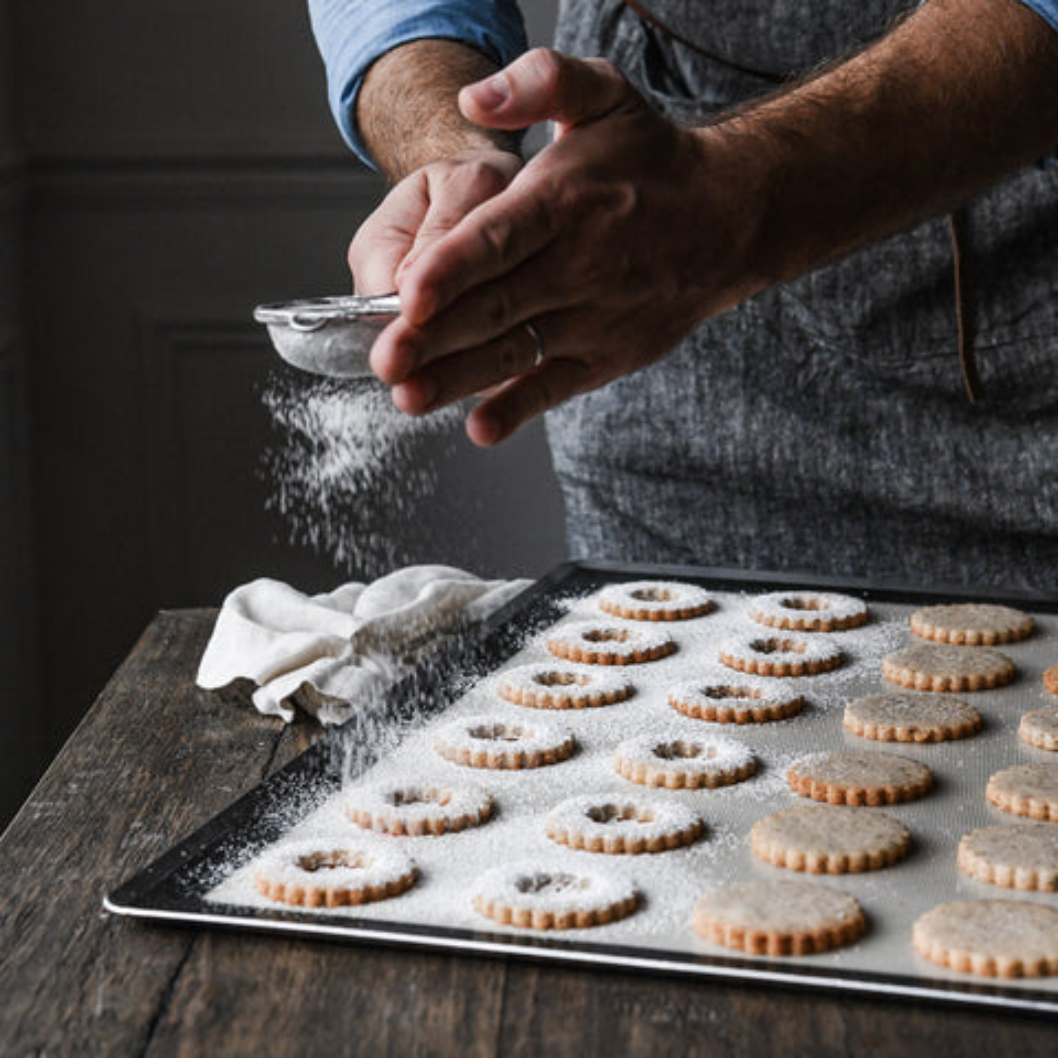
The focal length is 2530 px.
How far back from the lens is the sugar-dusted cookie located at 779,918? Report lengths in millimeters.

About 1033 millimeters from the camera.

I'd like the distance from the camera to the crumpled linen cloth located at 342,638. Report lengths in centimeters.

140.0 centimeters or so.

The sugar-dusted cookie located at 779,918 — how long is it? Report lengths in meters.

Roughly 0.069 meters.

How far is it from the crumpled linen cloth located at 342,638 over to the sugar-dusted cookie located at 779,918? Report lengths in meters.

Roughly 0.432 meters in a straight line.

